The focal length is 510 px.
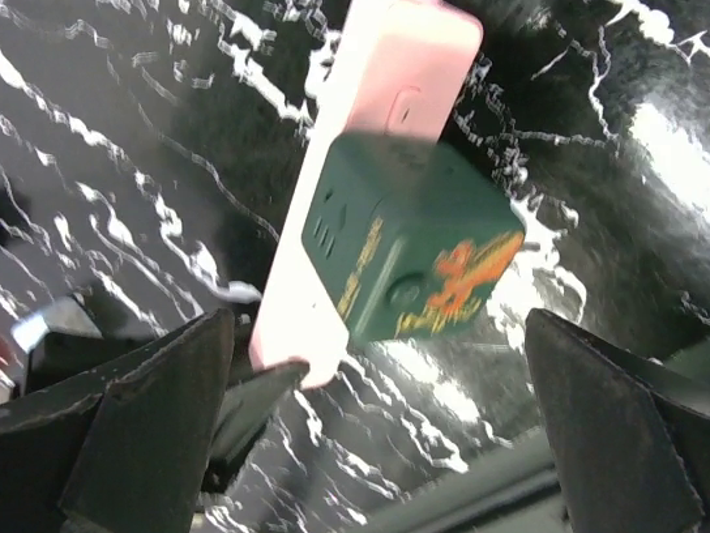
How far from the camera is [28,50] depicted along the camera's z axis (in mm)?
284

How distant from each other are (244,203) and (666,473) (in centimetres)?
23.9

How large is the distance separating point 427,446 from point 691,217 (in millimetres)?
197

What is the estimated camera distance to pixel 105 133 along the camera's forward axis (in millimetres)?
292

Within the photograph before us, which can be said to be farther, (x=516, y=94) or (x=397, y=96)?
(x=516, y=94)

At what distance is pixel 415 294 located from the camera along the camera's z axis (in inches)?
6.46

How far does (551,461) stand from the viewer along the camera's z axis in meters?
0.294

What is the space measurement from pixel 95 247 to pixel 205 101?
14.1cm

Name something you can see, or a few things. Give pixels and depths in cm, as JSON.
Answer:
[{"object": "flat pink power strip", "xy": [379, 80], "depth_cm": 17.0}, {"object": "dark green cube plug", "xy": [411, 243], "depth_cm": 14.8}]

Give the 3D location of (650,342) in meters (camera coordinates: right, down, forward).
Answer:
(0.138, 0.036, 0.231)

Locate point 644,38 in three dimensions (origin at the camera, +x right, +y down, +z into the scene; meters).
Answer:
(0.106, -0.083, 0.178)

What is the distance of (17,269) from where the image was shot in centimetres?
38.1

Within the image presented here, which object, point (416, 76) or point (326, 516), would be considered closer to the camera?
point (416, 76)

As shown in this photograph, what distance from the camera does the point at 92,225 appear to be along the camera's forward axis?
0.331 meters

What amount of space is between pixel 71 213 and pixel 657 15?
334 millimetres

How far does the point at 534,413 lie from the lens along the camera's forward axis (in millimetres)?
274

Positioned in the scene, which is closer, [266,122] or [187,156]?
[266,122]

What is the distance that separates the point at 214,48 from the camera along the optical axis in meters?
0.243
